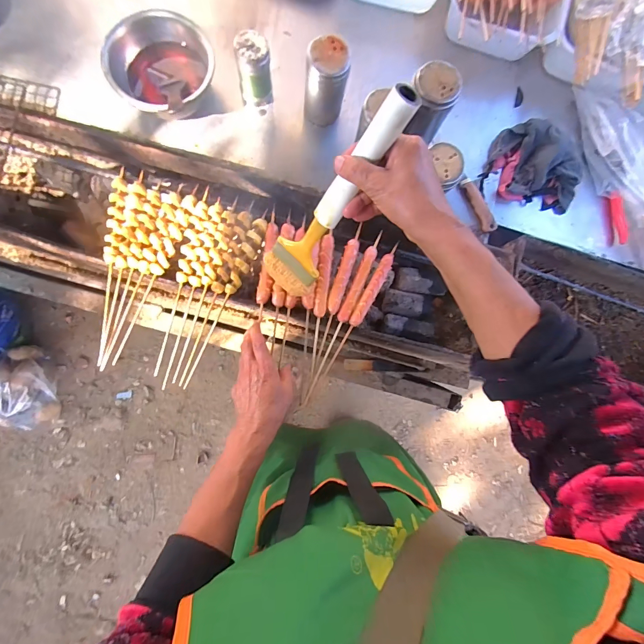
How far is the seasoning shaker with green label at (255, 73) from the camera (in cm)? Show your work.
Endpoints: (248, 29), (261, 106)
True span ≈ 12.0 cm
Span in the image = √((261 - 248)² + (106 - 29)²) = 78 px
Focal length ≈ 340 px
Distance from the camera = focal length · true span / span in the image = 340 · 12.0 / 78 = 52.3 cm
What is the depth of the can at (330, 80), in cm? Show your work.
Endpoints: (329, 34), (324, 127)
True span ≈ 14.2 cm
Span in the image = √((329 - 324)² + (127 - 34)²) = 93 px
Distance from the camera = focal length · true span / span in the image = 340 · 14.2 / 93 = 51.9 cm
